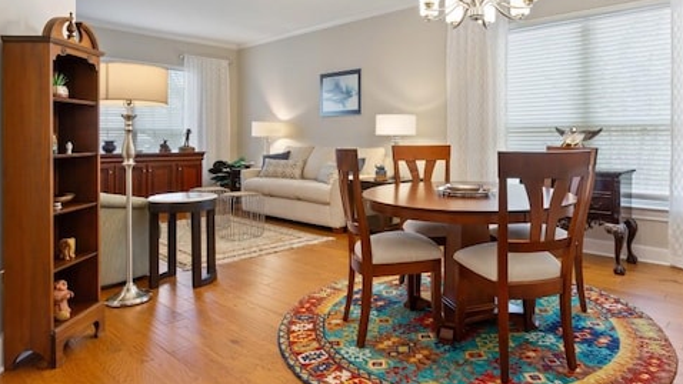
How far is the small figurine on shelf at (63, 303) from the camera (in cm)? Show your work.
Edges: (62, 279), (62, 321)
Actual size ≈ 20.2 cm
Size in the image = 321 − 279 = 42 px
Focal length ≈ 460 px
Distance from the camera = focal length × actual size / size in the image = 460 × 20.2 / 42 = 221.2 cm
